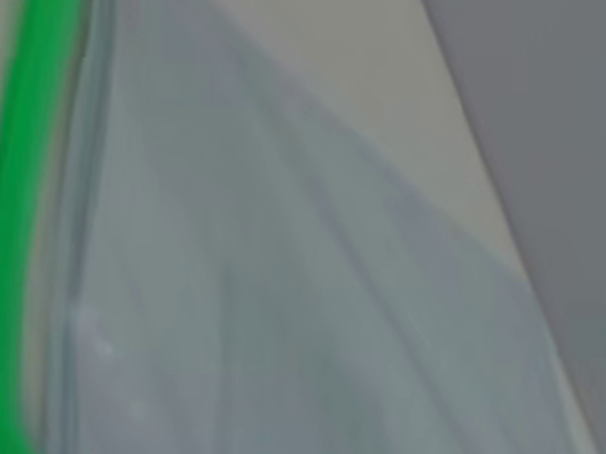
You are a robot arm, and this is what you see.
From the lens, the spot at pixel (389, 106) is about 45.9 cm away.
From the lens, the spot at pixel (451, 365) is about 39.5 cm away.
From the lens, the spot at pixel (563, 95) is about 53.0 cm away.
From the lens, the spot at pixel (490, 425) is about 39.7 cm away.
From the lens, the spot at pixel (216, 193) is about 32.9 cm away.
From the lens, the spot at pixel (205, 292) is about 30.1 cm away.
